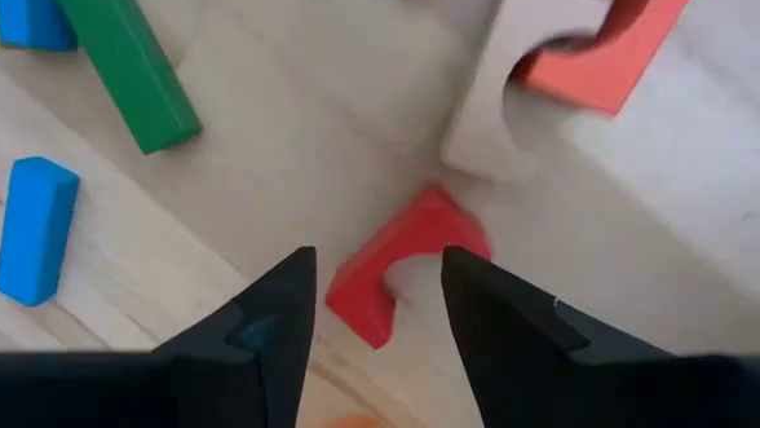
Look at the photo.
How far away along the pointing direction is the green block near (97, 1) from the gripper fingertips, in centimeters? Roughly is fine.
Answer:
About 8 centimeters.
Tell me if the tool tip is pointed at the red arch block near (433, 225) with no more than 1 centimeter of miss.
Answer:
No.
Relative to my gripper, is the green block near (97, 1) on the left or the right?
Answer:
left
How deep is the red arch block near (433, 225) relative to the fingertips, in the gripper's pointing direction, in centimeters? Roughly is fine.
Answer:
4 centimeters more.
